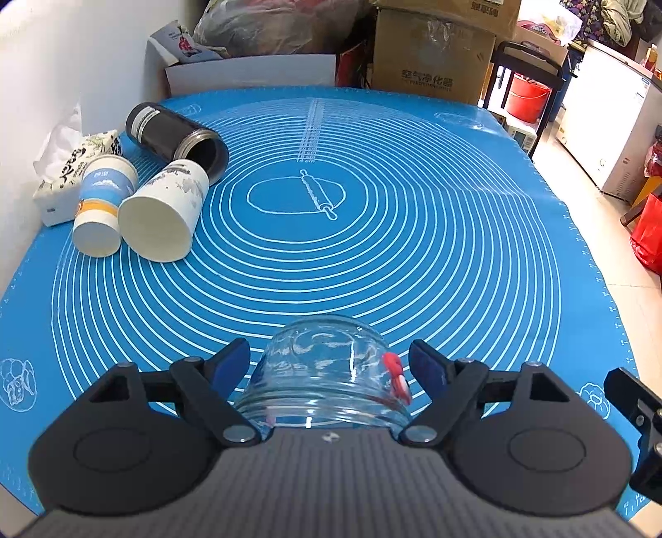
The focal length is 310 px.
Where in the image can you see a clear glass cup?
(326, 372)

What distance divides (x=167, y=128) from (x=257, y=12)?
387mm

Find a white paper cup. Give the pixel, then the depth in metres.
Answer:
[164,211], 0.202 metres

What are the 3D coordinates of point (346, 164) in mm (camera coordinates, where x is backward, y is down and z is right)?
(-333, -117, 16)

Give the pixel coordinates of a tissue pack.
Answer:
(70, 164)

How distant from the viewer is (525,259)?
0.837 ft

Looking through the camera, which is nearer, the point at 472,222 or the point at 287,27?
the point at 472,222

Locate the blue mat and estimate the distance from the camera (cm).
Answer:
[413, 249], 25.7 cm

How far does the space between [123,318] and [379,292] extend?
0.664 feet

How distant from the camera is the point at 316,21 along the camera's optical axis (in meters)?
0.460

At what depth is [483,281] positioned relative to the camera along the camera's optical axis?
0.237 m

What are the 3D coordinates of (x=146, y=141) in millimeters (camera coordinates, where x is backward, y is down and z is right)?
(-293, -151, -218)

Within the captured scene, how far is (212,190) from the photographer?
298mm

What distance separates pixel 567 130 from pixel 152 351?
2.392m

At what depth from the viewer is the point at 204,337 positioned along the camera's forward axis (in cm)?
19.9

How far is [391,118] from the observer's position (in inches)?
16.64

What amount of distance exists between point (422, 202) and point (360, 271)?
4.44 inches

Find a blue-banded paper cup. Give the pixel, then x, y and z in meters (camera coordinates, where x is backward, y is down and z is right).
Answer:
(104, 207), at (-0.215, -0.055, -0.200)

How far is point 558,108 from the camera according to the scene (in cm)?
156.6

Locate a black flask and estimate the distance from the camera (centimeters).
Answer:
[178, 141], 26.1 centimeters

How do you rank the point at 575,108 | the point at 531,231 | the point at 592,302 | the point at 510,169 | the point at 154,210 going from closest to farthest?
the point at 154,210, the point at 592,302, the point at 531,231, the point at 510,169, the point at 575,108

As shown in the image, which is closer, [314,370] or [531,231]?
[314,370]

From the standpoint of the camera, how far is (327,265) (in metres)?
0.242
